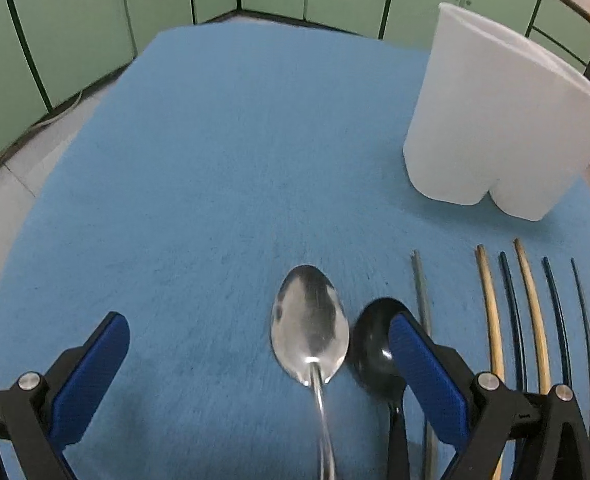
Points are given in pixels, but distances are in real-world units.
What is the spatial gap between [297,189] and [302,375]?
11.5 centimetres

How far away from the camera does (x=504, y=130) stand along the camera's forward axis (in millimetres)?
152

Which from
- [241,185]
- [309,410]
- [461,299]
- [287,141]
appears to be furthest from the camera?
[287,141]

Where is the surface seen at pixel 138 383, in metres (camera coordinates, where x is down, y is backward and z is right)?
(0.071, -0.129, -0.073)

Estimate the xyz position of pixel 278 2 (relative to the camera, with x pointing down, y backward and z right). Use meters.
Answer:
(-1.427, -1.523, -0.060)

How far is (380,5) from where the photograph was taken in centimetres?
129.2

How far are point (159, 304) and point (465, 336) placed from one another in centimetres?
17.1

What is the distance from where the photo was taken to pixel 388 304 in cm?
14.6

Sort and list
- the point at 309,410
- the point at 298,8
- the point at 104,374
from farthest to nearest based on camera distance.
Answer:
the point at 298,8 → the point at 309,410 → the point at 104,374

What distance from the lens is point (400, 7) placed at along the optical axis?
1.251m

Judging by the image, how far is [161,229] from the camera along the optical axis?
176mm

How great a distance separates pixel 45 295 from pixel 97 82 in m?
1.480

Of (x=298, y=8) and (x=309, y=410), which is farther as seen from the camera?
(x=298, y=8)

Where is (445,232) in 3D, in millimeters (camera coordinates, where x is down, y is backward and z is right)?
(-4, -198, 102)

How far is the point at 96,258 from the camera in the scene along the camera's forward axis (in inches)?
6.34

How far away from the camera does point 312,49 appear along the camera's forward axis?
32.4 centimetres

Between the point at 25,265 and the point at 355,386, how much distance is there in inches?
8.27

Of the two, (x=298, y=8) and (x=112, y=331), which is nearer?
(x=112, y=331)

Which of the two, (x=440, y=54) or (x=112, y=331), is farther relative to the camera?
(x=440, y=54)

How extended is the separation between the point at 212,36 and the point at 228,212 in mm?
283

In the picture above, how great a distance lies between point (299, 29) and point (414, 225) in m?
0.325

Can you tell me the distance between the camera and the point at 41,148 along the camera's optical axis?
891 millimetres

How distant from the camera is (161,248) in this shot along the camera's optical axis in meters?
0.170
